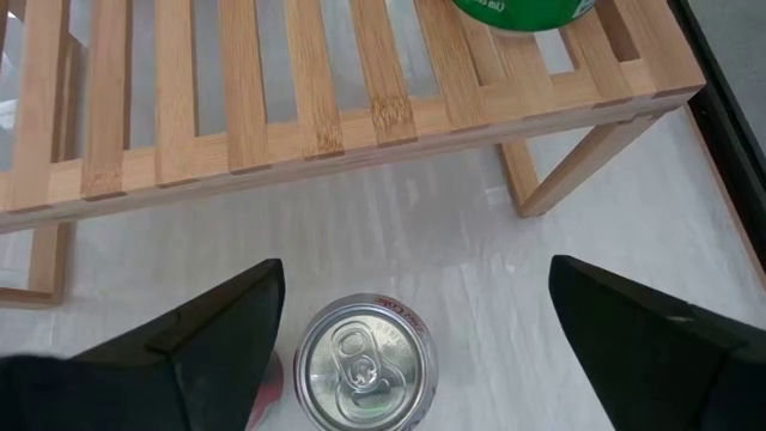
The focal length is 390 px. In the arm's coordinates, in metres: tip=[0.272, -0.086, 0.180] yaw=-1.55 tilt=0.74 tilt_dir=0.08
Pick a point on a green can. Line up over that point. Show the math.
Green can: pixel (541, 19)
Spot straight below the gripper: (411, 311)
Gap right in the image ≈ 0.047 m
Gap up in the image ≈ 0.095 m
Image right, in the arm's axes = (cos(yaw), sin(yaw)) = (cos(-1.55), sin(-1.55)) = (0.021, -1.000)
Image up, in the arm's axes = (-sin(yaw), cos(yaw)) = (1.000, 0.021)
Move = gap right × image right + gap up × image up = 0.047 × (0.021, -1.000) + 0.095 × (1.000, 0.021) = (0.096, -0.045) m
Target = tip + move = (0.272, -0.086) + (0.096, -0.045) = (0.368, -0.131) m
Length of the move = √(0.096² + (-0.045)²) = 0.106 m
Lined up already (within 0.02 m)? 0.106 ≥ 0.02, so no
